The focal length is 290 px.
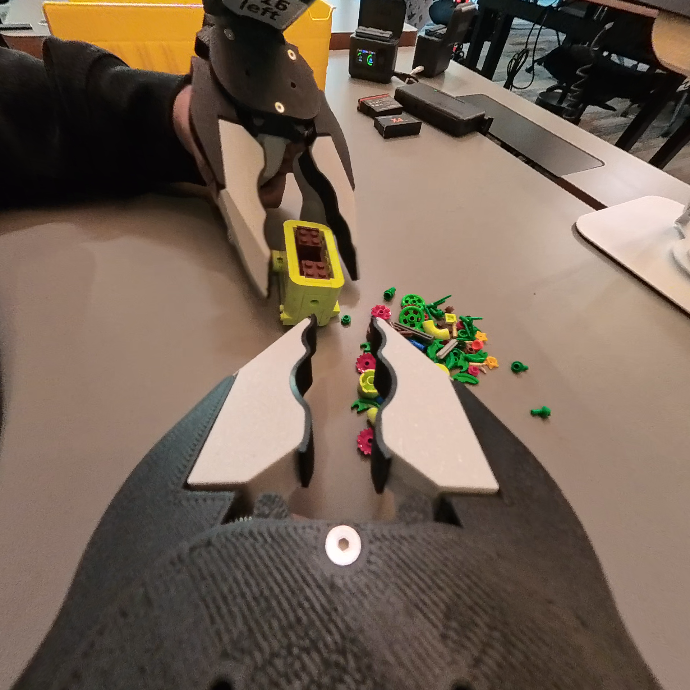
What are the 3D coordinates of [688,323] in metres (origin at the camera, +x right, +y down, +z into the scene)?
(0.285, -0.018, 0.240)

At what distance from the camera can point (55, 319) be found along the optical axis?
0.20 meters

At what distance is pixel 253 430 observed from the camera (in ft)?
0.25

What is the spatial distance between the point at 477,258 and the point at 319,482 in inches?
9.20

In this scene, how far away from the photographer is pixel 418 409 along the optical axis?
0.08 metres

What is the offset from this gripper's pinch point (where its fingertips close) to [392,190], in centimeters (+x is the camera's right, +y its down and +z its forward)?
(5.3, -15.6, 16.7)

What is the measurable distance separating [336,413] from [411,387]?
0.10 metres

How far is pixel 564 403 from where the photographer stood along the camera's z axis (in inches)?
7.58

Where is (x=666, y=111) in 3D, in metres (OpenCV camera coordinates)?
(2.709, -1.969, 2.442)

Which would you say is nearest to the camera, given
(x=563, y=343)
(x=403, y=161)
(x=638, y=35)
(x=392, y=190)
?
(x=563, y=343)

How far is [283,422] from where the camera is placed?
0.08 m

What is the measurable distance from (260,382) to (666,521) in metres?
0.23

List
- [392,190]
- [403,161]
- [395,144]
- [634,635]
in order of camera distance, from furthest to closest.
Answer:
[395,144] > [403,161] > [392,190] > [634,635]

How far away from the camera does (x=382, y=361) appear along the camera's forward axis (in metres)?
0.10

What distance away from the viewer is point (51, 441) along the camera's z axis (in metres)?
0.16

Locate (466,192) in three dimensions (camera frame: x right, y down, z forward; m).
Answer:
(0.138, -0.173, 0.328)

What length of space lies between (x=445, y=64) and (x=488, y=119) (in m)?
0.25

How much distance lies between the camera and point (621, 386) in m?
0.20

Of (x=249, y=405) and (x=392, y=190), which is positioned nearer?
(x=249, y=405)

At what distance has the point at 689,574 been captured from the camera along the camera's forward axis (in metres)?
0.14

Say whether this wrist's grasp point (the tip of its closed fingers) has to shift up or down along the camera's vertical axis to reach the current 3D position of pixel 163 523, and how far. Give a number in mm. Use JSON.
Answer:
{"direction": "down", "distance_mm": 49}

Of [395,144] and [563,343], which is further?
[395,144]

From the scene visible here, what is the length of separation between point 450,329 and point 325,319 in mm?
93

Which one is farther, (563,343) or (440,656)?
(563,343)

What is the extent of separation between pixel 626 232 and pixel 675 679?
0.35 meters

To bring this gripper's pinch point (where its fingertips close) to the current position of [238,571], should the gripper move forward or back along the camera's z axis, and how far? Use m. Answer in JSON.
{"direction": "back", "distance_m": 0.106}

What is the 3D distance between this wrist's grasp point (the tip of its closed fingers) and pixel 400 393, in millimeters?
73
